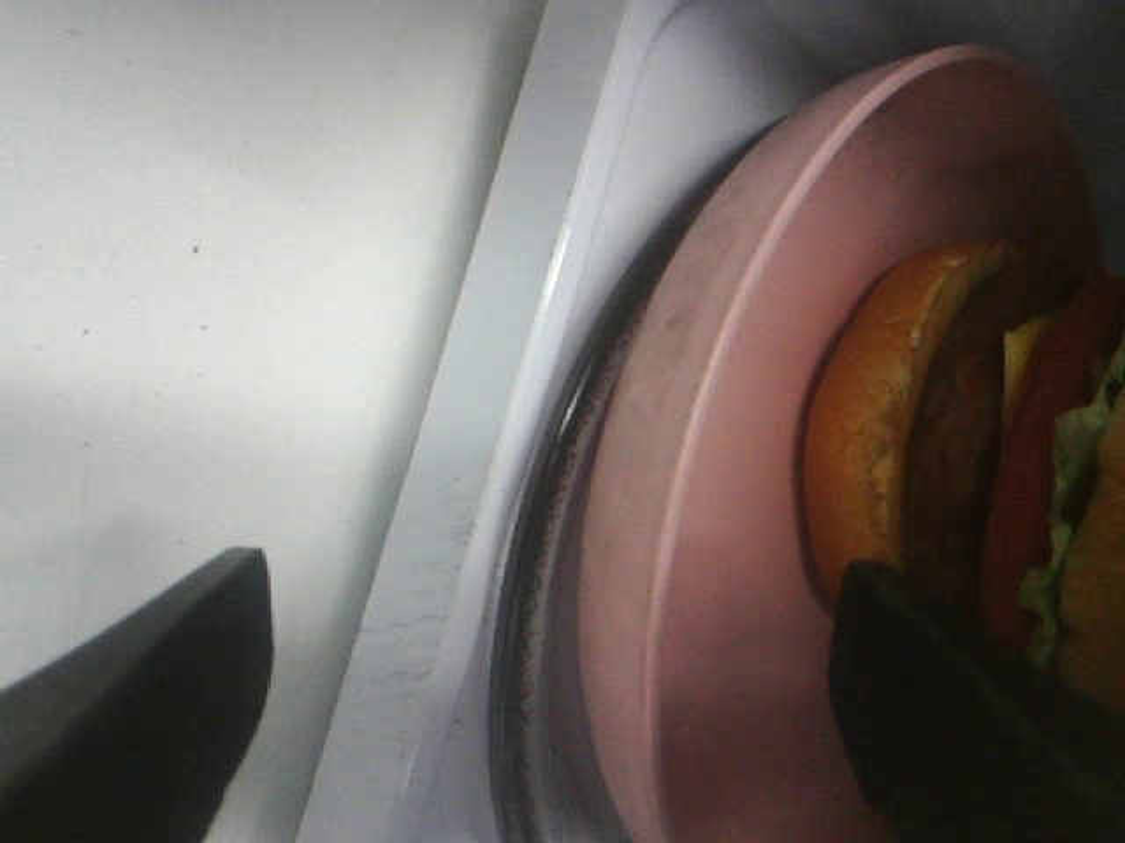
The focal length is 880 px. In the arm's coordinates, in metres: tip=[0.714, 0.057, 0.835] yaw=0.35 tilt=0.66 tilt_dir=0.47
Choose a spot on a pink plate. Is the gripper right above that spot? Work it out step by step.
Pink plate: pixel (739, 527)
Where the gripper would land: (300, 442)
Error right in the picture: about 0.078 m
Error up in the picture: about -0.021 m
Picture right, in the arm's axes = (cos(yaw), sin(yaw)) = (cos(0.35), sin(0.35)) = (0.939, 0.343)
Picture up, in the arm's axes = (-sin(yaw), cos(yaw)) = (-0.343, 0.939)
Move = error right * picture right + error up * picture up = 0.078 * (0.939, 0.343) + (-0.021) * (-0.343, 0.939) = (0.080, 0.007) m
Goal = tip + move = (0.714, 0.057) + (0.080, 0.007) = (0.794, 0.064) m
Length of the move = sqrt(0.080^2 + 0.007^2) = 0.080 m
Lined up (within 0.02 m)? 0.080 >= 0.02, so no
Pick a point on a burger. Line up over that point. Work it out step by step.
Burger: pixel (941, 439)
Where the gripper would land: (300, 442)
Error right in the picture: about 0.103 m
Error up in the picture: about 0.004 m
Picture right, in the arm's axes = (cos(yaw), sin(yaw)) = (cos(0.35), sin(0.35)) = (0.939, 0.343)
Picture up, in the arm's axes = (-sin(yaw), cos(yaw)) = (-0.343, 0.939)
Move = error right * picture right + error up * picture up = 0.103 * (0.939, 0.343) + 0.004 * (-0.343, 0.939) = (0.095, 0.039) m
Goal = tip + move = (0.714, 0.057) + (0.095, 0.039) = (0.809, 0.096) m
Length of the move = sqrt(0.095^2 + 0.039^2) = 0.103 m
Already lined up (within 0.02 m)? 0.103 >= 0.02, so no
